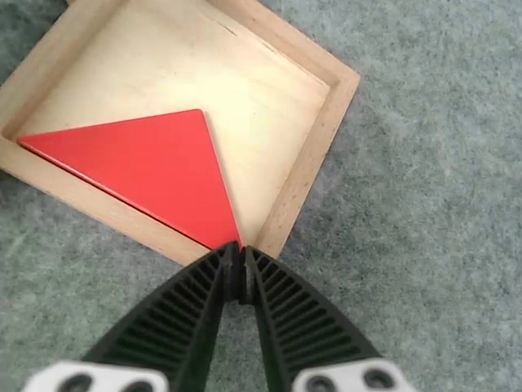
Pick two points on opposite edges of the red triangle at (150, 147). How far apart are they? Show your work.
Actual size ≈ 4.0 cm
Edge pixels: (123, 200), (169, 114)
Size in the image = √((169 − 123)² + (200 − 114)²) = 98 px
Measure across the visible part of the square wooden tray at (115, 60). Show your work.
Actual size ≈ 12.4 cm
Edge pixels: (42, 39), (312, 181)
Size in the image = √((312 − 42)² + (181 − 39)²) = 305 px
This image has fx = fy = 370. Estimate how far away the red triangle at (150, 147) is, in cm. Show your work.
Distance = focal length × actual size ÷ size in the image = 370 × 4.0 ÷ 98 = 15.1 cm
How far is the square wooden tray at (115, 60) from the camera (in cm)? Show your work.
Distance = focal length × actual size ÷ size in the image = 370 × 12.4 ÷ 305 = 15.0 cm
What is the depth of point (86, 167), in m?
0.138
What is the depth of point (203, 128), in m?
0.156
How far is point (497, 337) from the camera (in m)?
0.196
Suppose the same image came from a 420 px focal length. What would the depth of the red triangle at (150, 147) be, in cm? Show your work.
Distance = focal length × actual size ÷ size in the image = 420 × 4.0 ÷ 98 = 17.1 cm
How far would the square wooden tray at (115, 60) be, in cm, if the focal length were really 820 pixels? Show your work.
Distance = focal length × actual size ÷ size in the image = 820 × 12.4 ÷ 305 = 33.3 cm
